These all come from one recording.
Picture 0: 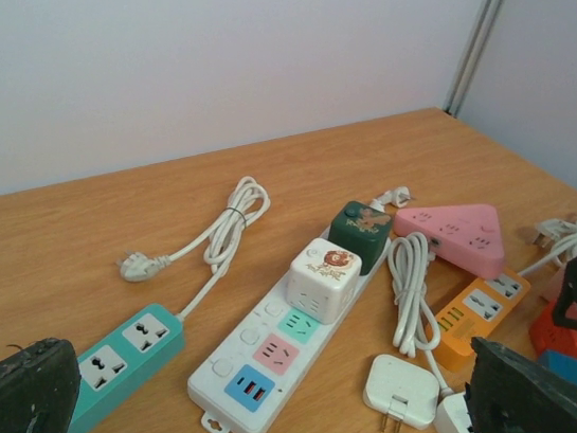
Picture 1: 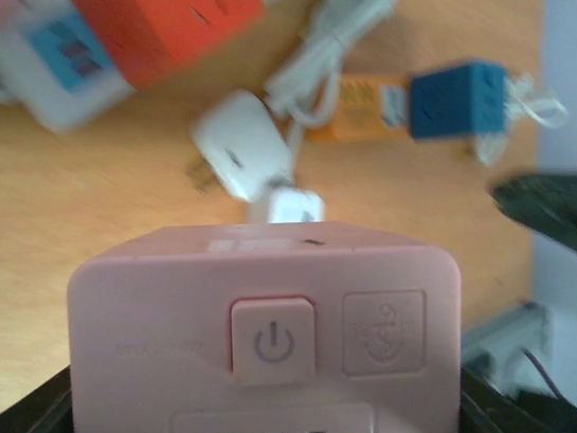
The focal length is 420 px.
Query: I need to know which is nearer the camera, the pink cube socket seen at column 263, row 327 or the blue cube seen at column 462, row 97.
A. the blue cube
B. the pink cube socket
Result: B
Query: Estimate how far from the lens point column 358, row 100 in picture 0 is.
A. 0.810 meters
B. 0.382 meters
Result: A
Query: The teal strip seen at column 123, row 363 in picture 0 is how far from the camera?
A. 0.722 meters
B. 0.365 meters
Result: B
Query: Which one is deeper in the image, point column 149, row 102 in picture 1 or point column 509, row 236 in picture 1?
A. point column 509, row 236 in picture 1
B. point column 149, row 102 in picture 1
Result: A
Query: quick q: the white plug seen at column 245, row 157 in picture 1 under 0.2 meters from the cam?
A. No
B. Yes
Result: A
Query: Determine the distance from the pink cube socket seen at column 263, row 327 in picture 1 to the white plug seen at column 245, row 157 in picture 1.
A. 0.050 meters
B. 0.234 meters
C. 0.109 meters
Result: B
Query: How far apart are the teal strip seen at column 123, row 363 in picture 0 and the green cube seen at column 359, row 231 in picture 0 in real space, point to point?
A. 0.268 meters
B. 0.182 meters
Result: A
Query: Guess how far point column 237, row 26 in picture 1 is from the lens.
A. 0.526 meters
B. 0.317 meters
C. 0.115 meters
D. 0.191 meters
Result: D
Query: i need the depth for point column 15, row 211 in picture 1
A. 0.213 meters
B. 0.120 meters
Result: A
